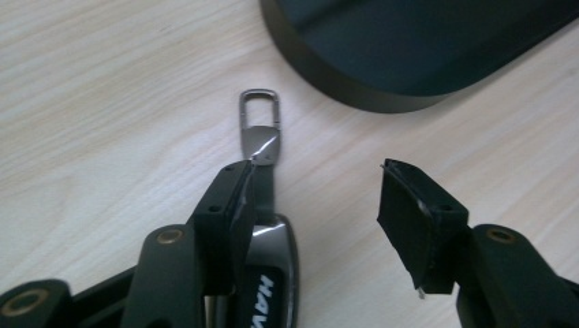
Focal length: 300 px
**Question:** Tell me if the metal clip near (260,137) would slide into a 1 centimeter opening without touching the sides.
**Answer:** no

**Question:** Compute the depth of the metal clip near (260,137) in camera coordinates.
**Answer:** 15.3 centimeters

